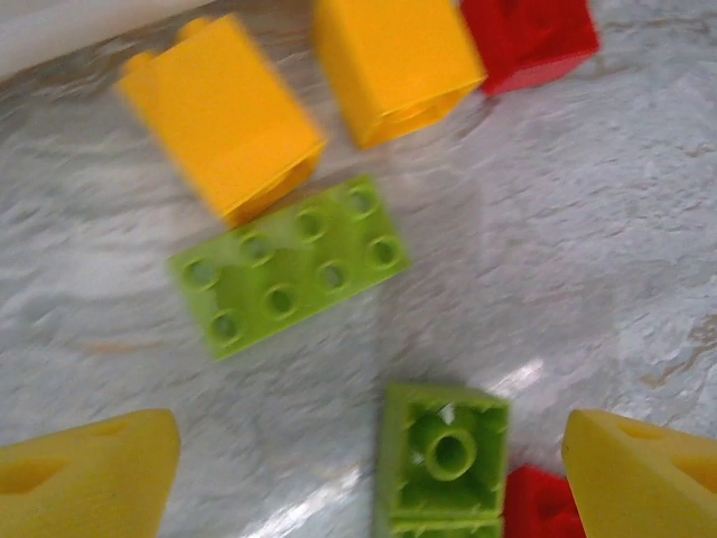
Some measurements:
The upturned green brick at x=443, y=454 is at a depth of 0.13 metres.
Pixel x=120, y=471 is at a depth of 0.07 metres.
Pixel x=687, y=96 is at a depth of 0.17 metres.
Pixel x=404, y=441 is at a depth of 0.12 metres.
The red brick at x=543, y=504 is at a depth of 0.13 metres.
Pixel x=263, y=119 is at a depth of 0.10 metres.
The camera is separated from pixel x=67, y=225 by 0.12 metres.
